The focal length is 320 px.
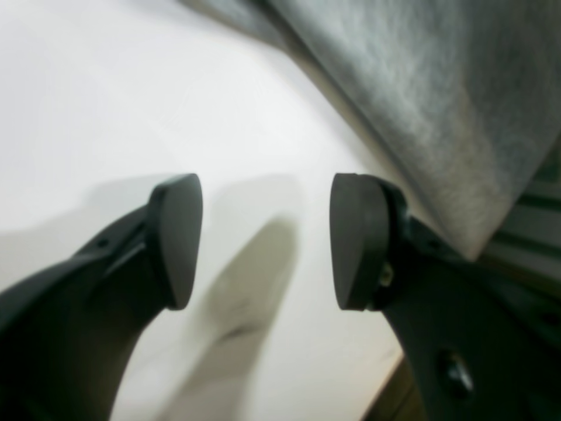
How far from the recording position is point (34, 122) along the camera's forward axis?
9.3 cm

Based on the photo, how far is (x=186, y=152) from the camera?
110 mm

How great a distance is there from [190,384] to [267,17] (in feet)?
0.479

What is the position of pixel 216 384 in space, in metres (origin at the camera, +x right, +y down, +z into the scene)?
(-0.028, 0.075, 0.135)

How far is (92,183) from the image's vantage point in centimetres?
10.1

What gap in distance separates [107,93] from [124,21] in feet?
0.072

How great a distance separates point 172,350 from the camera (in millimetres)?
126

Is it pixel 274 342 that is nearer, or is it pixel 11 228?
pixel 11 228

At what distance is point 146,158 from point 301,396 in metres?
0.128

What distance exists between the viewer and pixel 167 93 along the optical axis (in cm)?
10.3

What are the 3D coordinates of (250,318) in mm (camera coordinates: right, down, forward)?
(-13, 46, 134)

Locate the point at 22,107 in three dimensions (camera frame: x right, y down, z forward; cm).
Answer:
(-7.6, -3.0, 9.1)

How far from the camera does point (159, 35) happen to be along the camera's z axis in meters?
0.099

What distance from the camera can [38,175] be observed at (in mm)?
96

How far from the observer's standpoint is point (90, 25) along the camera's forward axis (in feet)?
0.305

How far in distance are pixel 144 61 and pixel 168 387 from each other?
12.3 centimetres

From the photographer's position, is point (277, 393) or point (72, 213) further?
point (277, 393)

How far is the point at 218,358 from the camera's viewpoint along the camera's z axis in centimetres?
13.3

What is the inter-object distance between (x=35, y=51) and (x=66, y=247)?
0.060 metres

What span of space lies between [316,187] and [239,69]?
0.174ft
